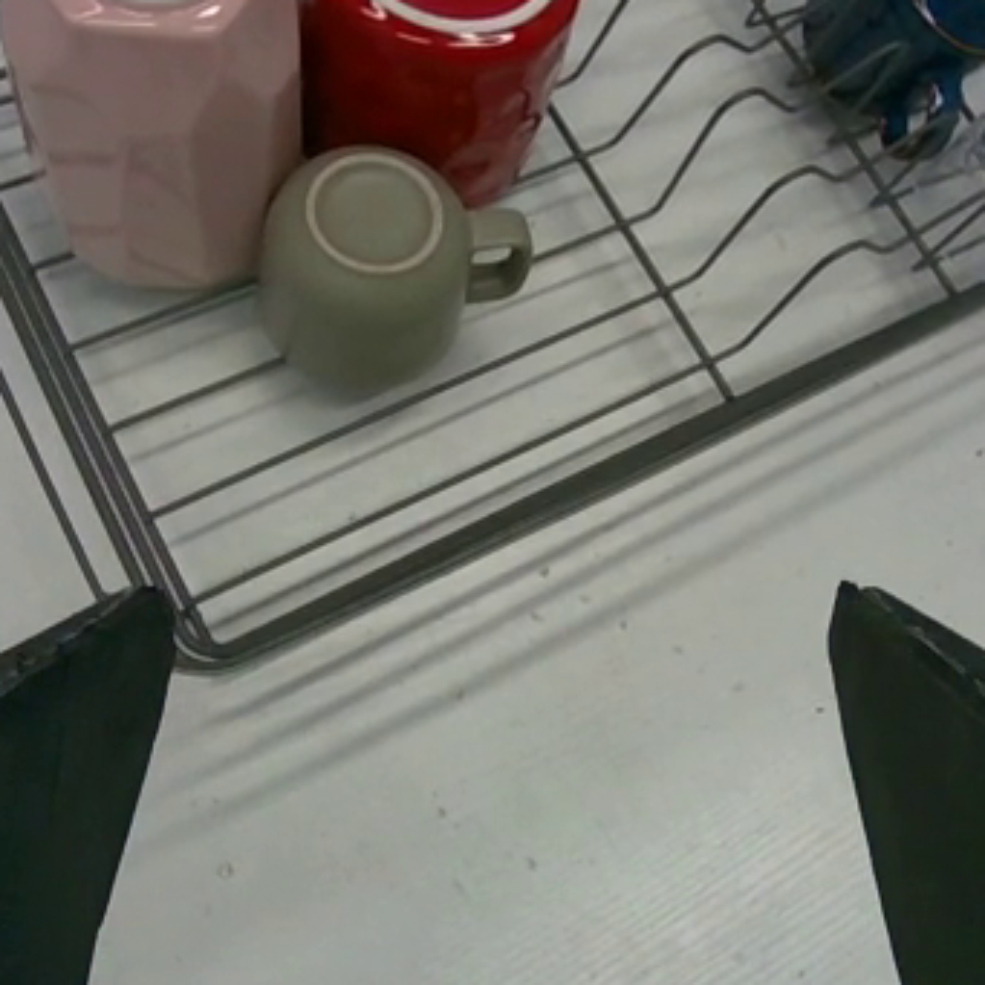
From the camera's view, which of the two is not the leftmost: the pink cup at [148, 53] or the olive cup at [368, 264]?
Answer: The olive cup
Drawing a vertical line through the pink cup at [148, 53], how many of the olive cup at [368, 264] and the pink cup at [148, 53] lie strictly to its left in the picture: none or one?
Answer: None
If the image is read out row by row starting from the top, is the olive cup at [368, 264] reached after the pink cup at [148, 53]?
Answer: Yes
